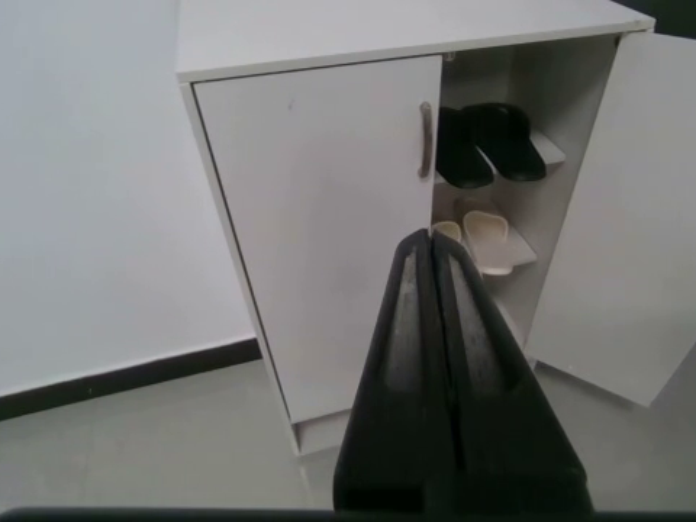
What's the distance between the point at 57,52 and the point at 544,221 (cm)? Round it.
74 centimeters
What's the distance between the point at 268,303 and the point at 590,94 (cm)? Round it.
50 centimeters
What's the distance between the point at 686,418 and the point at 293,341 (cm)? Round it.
89 centimeters
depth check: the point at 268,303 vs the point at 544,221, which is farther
the point at 544,221
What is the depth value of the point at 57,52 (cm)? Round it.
65 centimeters
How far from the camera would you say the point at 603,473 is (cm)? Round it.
90 centimeters
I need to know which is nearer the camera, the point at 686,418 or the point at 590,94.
the point at 590,94
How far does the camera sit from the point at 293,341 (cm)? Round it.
69 centimeters
